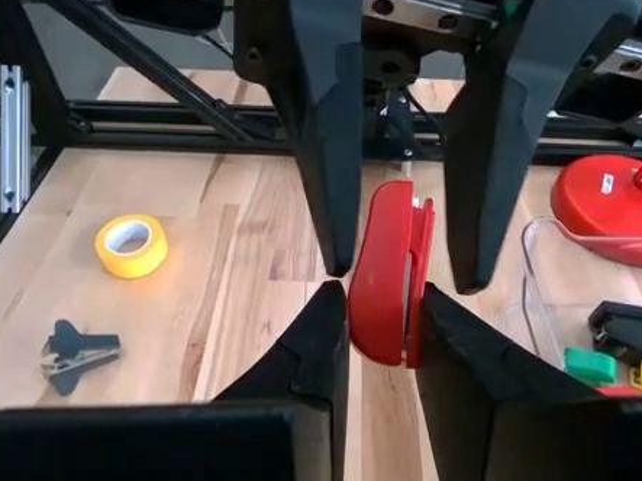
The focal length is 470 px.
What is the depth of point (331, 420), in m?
0.061
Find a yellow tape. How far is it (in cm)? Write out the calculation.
Pixel: (131, 232)
Edge pixels: (101, 261), (163, 230)
Size in pixels = √((163 - 101)² + (261 - 230)²) = 69 px
Actual size ≈ 6.2 cm
Distance from the camera = focal length · actual size / size in pixels = 470 · 6.2 / 69 = 42.2 cm
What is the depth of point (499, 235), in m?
0.108
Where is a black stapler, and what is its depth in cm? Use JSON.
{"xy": [639, 333], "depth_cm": 38.0}
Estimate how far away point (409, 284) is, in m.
0.098
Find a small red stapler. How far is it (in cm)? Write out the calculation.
Pixel: (387, 280)
Edge pixels: (379, 361), (399, 182)
Size in pixels = √((399 - 379)² + (361 - 182)²) = 180 px
Actual size ≈ 4.0 cm
Distance from the camera = focal length · actual size / size in pixels = 470 · 4.0 / 180 = 10.4 cm
